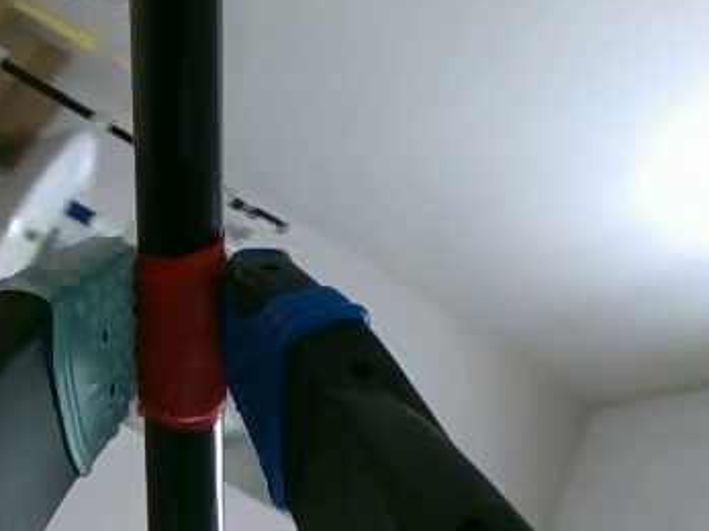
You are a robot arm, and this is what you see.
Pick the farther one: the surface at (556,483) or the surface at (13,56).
Between the surface at (556,483) and the surface at (13,56), the greater distance from the camera belongs to the surface at (556,483).
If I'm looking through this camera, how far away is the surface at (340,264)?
The z-distance from the camera to the surface at (340,264) is 2.68 meters.
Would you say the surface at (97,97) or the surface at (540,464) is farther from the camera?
Comparing the surface at (97,97) with the surface at (540,464), the object at greater depth is the surface at (540,464).
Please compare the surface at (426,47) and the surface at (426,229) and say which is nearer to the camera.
In this photo, of the surface at (426,47) and the surface at (426,229), the one closer to the camera is the surface at (426,47).
